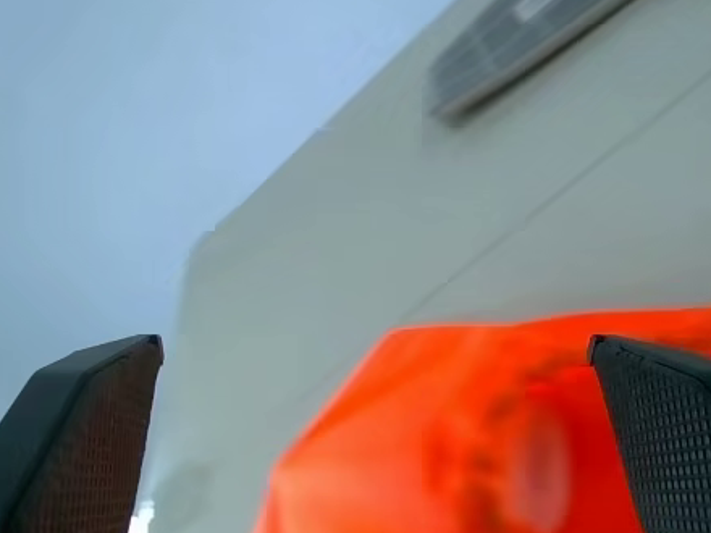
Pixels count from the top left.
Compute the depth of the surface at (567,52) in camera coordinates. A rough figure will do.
41 cm
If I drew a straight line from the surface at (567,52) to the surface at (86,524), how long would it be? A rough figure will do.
42 cm
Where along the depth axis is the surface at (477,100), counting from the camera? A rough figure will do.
46 cm
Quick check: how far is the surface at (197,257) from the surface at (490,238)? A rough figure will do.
41 cm
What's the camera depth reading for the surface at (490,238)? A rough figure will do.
34 cm
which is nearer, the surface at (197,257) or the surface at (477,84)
the surface at (477,84)
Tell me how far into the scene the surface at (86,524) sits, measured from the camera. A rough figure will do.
7 cm
